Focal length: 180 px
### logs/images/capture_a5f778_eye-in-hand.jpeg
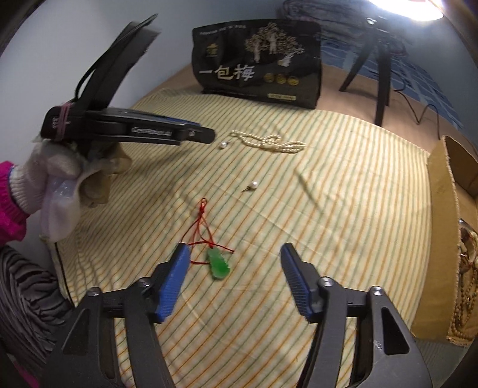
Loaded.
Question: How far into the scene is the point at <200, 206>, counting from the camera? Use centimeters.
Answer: 19.3

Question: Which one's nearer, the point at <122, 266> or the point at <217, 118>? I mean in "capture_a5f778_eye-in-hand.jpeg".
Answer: point at <122, 266>

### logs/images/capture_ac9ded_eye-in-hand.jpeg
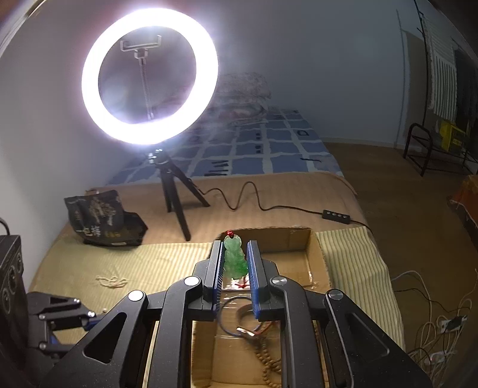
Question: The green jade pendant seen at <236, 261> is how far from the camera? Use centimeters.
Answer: 12.1

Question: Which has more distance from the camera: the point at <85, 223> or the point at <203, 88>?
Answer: point at <85, 223>

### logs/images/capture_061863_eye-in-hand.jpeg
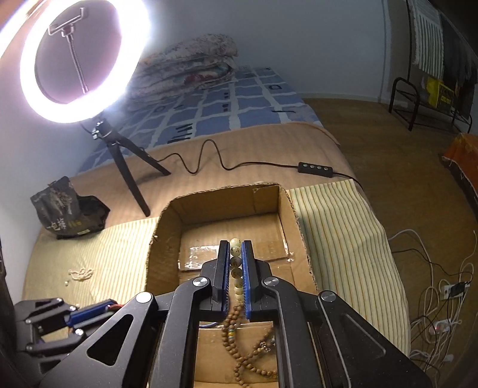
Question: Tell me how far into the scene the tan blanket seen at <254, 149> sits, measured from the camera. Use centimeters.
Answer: 40.6

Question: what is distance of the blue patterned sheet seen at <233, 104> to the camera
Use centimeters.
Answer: 64.8

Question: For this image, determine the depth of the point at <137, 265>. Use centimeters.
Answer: 26.2

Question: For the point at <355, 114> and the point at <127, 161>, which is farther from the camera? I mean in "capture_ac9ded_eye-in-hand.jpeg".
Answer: point at <355, 114>

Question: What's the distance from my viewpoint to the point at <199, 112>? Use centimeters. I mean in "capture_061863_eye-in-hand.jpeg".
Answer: 65.8

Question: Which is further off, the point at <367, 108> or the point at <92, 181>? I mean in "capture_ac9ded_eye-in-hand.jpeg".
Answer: point at <367, 108>

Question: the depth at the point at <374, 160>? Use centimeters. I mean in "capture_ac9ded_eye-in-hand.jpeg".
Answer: 118.9

